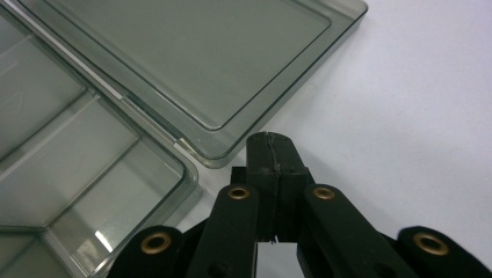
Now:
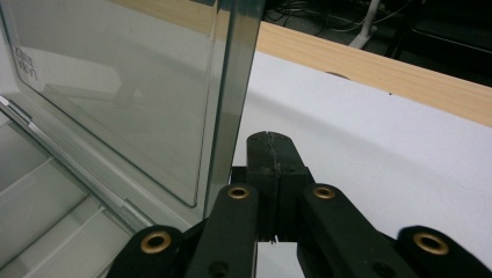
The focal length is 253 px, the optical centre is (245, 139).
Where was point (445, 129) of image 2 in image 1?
out of view
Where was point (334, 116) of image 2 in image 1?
[383, 13]
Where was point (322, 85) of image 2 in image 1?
out of view
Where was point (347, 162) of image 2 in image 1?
[392, 70]
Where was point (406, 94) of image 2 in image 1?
out of view
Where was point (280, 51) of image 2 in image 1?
out of view
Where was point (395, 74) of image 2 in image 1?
out of view
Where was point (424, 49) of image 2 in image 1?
out of view
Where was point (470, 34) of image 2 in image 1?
out of view
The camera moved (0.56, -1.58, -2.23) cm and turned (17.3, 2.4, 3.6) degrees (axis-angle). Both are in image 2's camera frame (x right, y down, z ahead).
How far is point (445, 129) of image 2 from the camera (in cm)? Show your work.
Match in image 1: out of view, so can't triangulate
Depth ≈ 18.8 cm
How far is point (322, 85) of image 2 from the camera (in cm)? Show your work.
Match in image 1: out of view, so can't triangulate
Depth ≈ 22.5 cm
